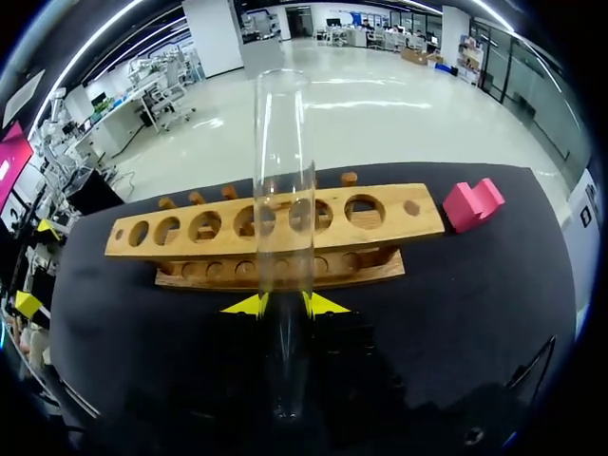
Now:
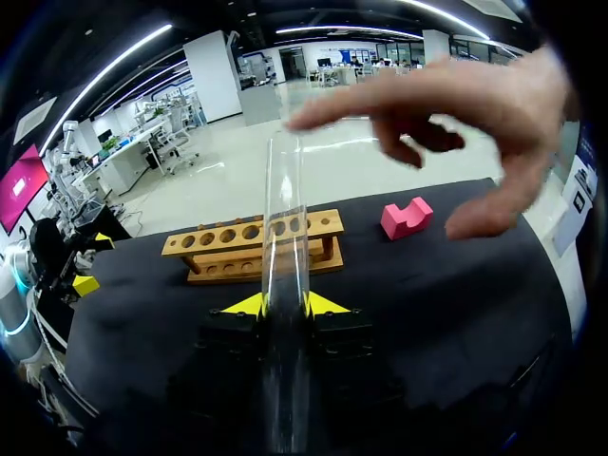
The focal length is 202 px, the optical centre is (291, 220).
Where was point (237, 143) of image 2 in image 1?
[236, 98]
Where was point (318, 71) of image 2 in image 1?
[326, 31]
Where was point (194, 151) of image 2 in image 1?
[190, 106]
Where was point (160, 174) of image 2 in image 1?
[154, 131]
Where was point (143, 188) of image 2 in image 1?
[137, 147]
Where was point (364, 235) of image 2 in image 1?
hidden
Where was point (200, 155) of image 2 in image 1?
[197, 110]
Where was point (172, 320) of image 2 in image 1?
[141, 340]
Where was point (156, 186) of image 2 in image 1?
[150, 145]
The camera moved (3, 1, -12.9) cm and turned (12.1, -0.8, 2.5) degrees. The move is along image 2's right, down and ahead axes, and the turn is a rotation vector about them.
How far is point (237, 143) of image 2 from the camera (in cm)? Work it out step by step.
Match in image 1: (236, 98)
Lens distortion: too large to triangulate
Depth ≈ 284.9 cm
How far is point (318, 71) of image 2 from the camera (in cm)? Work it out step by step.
Match in image 1: (326, 31)
Lens distortion: too large to triangulate
Depth ≈ 483.0 cm
